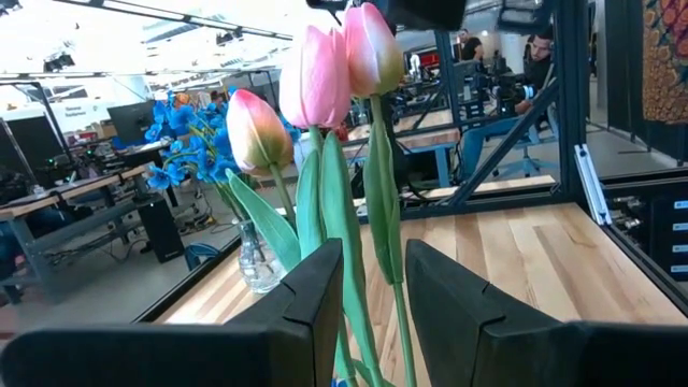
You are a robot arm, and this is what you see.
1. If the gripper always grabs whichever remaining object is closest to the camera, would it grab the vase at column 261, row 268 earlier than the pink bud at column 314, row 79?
no
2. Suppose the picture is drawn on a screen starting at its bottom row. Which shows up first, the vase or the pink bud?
the vase
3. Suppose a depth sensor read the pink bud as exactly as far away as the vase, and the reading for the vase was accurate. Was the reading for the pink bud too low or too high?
too high
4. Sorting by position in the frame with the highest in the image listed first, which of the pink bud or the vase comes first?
the pink bud
